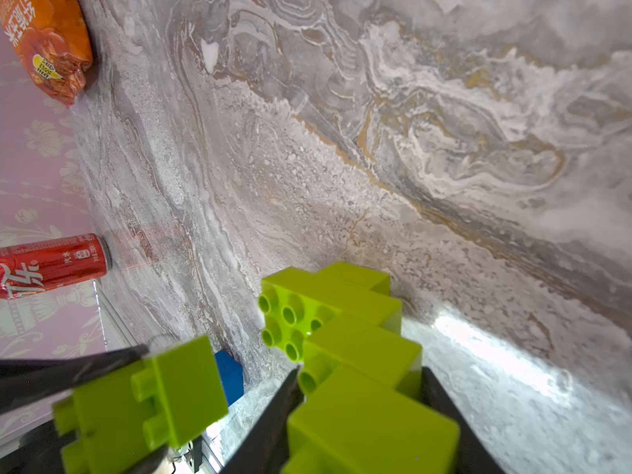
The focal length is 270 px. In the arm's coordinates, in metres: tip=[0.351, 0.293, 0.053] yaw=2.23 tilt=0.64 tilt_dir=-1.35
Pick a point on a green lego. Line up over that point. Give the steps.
Green lego: at (136, 410)
Where the gripper would land: (406, 328)
Offset right in the image ≈ -0.068 m
Offset up in the image ≈ -0.012 m
Image right, in the arm's axes = (cos(yaw), sin(yaw)) = (cos(2.23), sin(2.23)) = (-0.612, 0.790)
Image up, in the arm's axes = (-sin(yaw), cos(yaw)) = (-0.790, -0.612)
Move = offset right × image right + offset up × image up = -0.068 × (-0.612, 0.790) + (-0.012) × (-0.790, -0.612) = (0.051, -0.046) m
Goal = tip + move = (0.351, 0.293) + (0.051, -0.046) = (0.402, 0.247) m
Length of the move = √(0.051² + (-0.046)²) = 0.069 m
Lined up already (within 0.02 m)? 0.069 ≥ 0.02, so no
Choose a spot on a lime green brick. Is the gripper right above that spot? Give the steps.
Lime green brick: at (352, 343)
Where the gripper would land: (406, 328)
Offset right in the image ≈ 0.003 m
Offset up in the image ≈ 0.020 m, after correcting for the viewing angle (in raw pixels, the point is below the landing spot)
Image right, in the arm's axes = (cos(yaw), sin(yaw)) = (cos(2.23), sin(2.23)) = (-0.612, 0.790)
Image up, in the arm's axes = (-sin(yaw), cos(yaw)) = (-0.790, -0.612)
Move = offset right × image right + offset up × image up = 0.003 × (-0.612, 0.790) + 0.020 × (-0.790, -0.612) = (-0.018, -0.010) m
Goal = tip + move = (0.351, 0.293) + (-0.018, -0.010) = (0.333, 0.283) m
Length of the move = √((-0.018)² + (-0.010)²) = 0.021 m
Lined up (within 0.02 m)? 0.021 ≥ 0.02, so no
